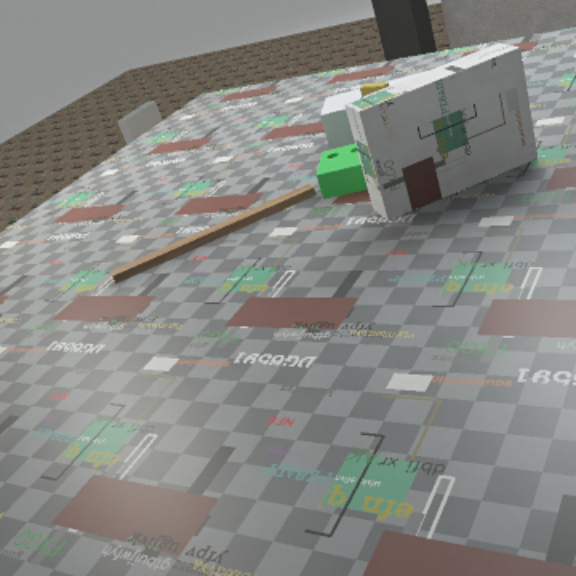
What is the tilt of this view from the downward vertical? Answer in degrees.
63
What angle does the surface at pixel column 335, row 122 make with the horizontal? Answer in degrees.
89
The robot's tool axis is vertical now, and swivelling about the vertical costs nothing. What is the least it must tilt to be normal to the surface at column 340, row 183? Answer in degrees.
90
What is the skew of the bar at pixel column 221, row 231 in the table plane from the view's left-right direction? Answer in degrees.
21
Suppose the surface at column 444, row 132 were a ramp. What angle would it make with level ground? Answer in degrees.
90
